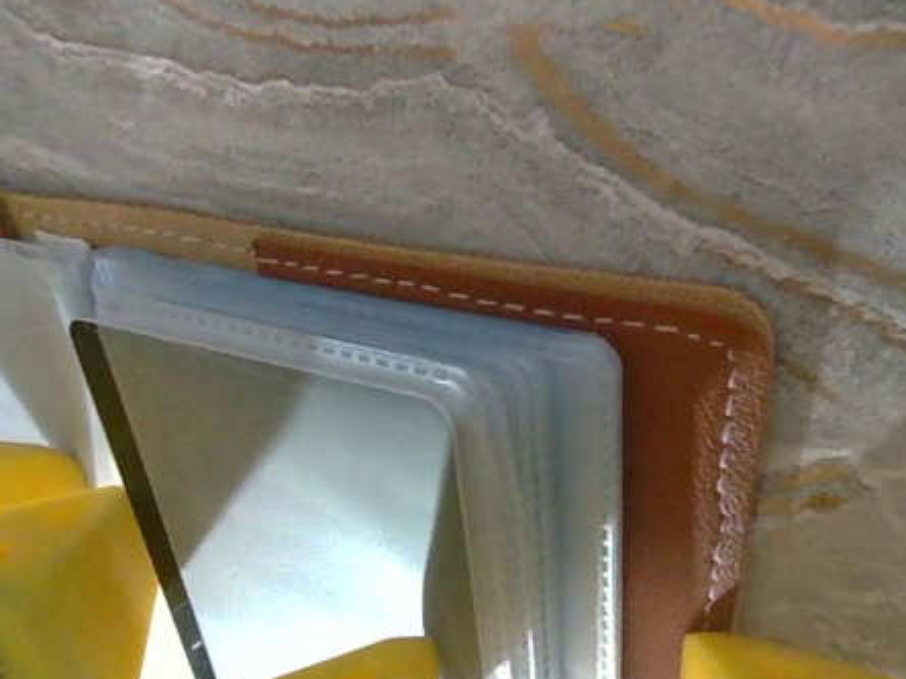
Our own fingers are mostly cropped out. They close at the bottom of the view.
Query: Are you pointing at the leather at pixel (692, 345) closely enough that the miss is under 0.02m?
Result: no
